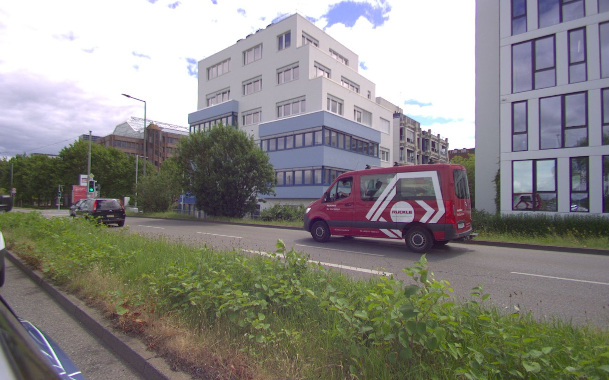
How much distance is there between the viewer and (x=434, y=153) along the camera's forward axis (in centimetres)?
6917

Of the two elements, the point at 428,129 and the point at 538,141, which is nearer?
the point at 538,141

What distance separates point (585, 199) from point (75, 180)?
253ft

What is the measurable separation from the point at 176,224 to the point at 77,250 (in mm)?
12256

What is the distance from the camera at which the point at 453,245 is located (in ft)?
25.4

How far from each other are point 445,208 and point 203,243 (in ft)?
24.2

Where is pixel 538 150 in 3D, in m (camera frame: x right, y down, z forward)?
(13.83, -2.19, 18.35)

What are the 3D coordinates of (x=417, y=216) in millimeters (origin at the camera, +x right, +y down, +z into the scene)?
(3081, 709, 8309)

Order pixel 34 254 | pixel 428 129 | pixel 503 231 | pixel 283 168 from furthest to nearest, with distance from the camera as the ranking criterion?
pixel 428 129
pixel 283 168
pixel 503 231
pixel 34 254

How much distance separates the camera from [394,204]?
8.71 m

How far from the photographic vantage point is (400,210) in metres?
8.58

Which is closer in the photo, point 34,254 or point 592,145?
point 34,254

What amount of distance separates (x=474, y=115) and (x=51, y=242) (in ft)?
92.8

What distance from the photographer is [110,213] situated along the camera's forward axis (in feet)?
49.5

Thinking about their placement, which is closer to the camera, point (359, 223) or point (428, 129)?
point (359, 223)

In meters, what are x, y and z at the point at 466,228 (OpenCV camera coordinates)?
(4.12, 0.96, 7.82)

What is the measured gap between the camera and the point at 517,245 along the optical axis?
8.99 metres

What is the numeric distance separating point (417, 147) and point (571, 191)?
44.6 metres

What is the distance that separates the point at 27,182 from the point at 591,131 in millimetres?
89590

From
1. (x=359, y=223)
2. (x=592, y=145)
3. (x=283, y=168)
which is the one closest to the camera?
(x=359, y=223)

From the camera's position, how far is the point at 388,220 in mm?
8835

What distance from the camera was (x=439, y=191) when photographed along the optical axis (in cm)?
846

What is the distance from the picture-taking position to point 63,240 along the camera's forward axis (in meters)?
7.37
